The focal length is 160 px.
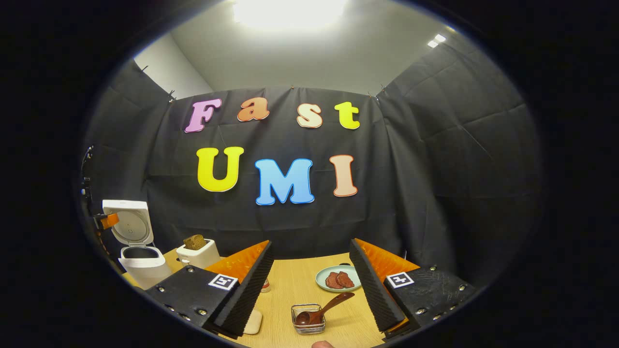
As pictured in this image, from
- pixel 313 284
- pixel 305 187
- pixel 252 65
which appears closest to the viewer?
pixel 313 284

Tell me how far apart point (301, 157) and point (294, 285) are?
2.611 ft

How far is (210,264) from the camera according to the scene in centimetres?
47.4

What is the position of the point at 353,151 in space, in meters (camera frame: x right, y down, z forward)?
(0.292, -0.203, 1.029)

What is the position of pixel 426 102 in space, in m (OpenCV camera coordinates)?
(0.773, -0.565, 0.705)

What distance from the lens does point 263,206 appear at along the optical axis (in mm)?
872

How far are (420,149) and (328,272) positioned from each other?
3.115ft

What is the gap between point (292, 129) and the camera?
3.290 feet

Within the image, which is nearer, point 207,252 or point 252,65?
point 207,252

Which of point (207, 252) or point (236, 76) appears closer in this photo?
point (207, 252)

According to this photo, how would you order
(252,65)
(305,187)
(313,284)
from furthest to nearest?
(252,65)
(305,187)
(313,284)

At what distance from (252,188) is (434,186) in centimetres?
109.1

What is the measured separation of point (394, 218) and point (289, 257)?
29.33 inches

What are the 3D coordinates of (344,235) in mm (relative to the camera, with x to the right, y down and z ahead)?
(207, 412, 890)

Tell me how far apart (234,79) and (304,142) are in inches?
93.07

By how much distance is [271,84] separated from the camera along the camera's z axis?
2346 mm

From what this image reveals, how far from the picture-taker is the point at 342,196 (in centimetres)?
94.2

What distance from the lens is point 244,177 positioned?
2.916 feet

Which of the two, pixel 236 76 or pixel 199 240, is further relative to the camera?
pixel 236 76

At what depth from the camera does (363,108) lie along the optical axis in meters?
1.16

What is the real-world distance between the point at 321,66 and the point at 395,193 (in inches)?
98.21

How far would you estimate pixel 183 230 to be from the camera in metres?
0.74

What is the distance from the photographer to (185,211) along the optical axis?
0.77 metres
